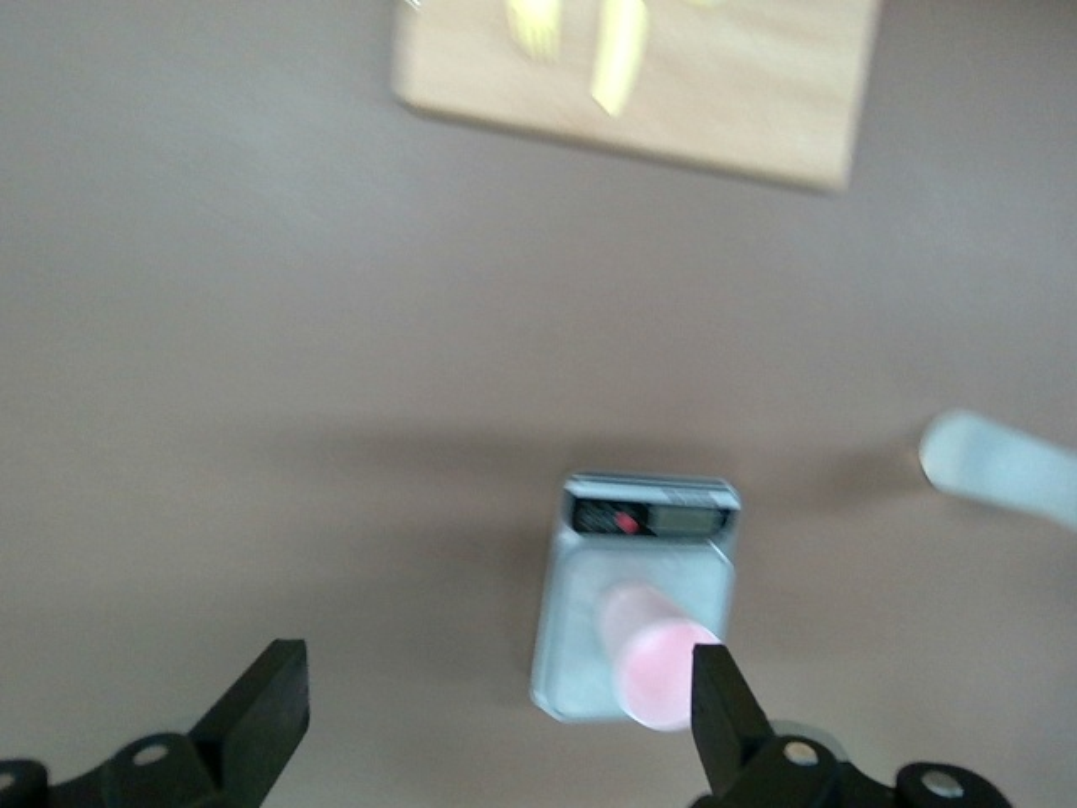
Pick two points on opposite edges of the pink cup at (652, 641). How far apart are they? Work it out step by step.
Real size ≈ 8.1 cm
Edge pixels: (628, 714), (667, 600)
Size in the image = √((667 − 628)² + (714 − 600)²) = 120 px
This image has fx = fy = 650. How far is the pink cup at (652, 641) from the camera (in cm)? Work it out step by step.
Distance from the camera = focal length × real size ÷ size in the image = 650 × 8.1 ÷ 120 = 43.9 cm
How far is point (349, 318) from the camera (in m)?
0.451
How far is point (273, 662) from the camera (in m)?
0.136
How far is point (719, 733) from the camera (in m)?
0.126
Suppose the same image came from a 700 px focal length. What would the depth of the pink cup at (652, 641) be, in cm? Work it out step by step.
Distance from the camera = focal length × real size ÷ size in the image = 700 × 8.1 ÷ 120 = 47.2 cm
